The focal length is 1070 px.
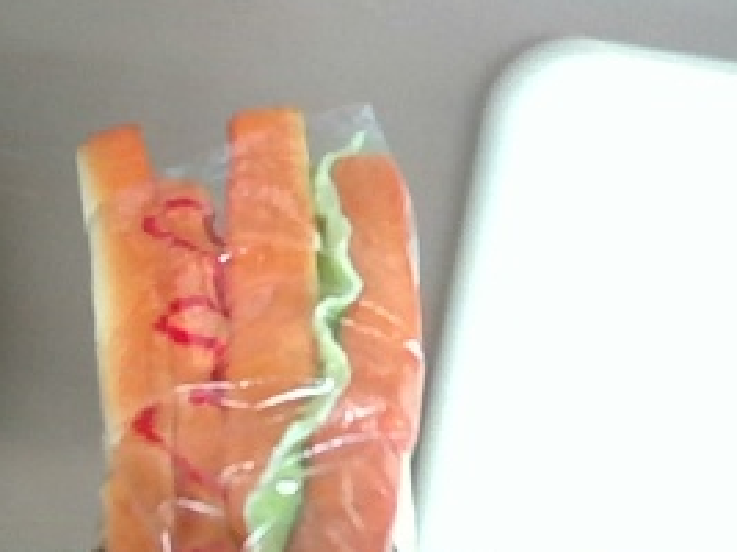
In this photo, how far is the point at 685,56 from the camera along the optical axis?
0.407m

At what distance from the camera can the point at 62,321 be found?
419 mm

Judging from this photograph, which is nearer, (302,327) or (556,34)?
(302,327)

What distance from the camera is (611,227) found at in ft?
1.394

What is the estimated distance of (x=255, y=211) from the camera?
13.8cm

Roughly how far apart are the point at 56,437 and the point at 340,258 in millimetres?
329

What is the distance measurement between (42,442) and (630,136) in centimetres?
26.2

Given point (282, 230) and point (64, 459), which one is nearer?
point (282, 230)

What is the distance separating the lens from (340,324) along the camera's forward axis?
130mm

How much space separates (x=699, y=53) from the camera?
1.335 ft

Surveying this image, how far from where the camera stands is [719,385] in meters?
0.452

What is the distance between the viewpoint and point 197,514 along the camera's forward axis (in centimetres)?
11.9

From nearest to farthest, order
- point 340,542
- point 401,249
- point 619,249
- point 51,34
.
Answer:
point 340,542 → point 401,249 → point 51,34 → point 619,249

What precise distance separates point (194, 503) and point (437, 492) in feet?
1.133

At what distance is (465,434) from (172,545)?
33.7 centimetres

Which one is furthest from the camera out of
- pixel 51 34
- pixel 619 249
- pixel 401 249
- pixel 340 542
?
pixel 619 249

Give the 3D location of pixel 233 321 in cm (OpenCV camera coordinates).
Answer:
(-1.6, 0.5, 13.1)

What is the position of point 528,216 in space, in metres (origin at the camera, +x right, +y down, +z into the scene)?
(0.062, -0.024, 0.420)

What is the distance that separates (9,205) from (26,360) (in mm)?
63

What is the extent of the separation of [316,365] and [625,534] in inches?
14.81

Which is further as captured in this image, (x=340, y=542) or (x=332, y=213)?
(x=332, y=213)

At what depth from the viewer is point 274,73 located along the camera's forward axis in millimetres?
394

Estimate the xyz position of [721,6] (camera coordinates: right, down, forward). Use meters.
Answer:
(0.135, -0.103, 0.402)
